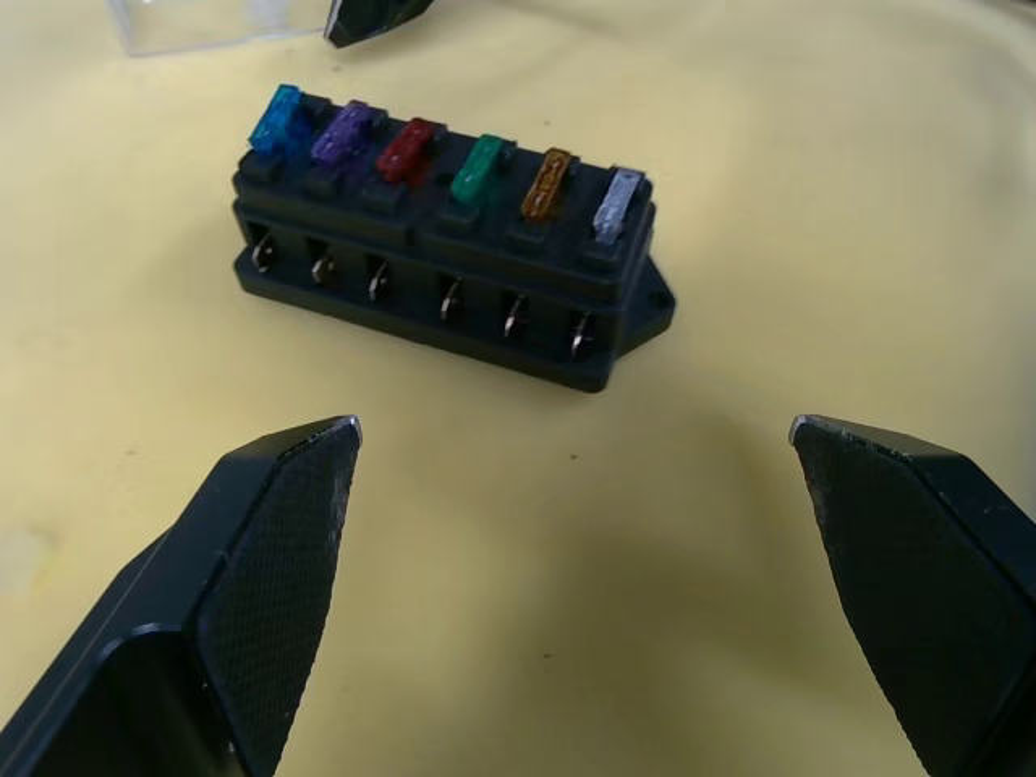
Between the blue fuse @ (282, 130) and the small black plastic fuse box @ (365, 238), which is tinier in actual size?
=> The blue fuse
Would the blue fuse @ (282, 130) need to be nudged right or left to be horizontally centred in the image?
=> Right
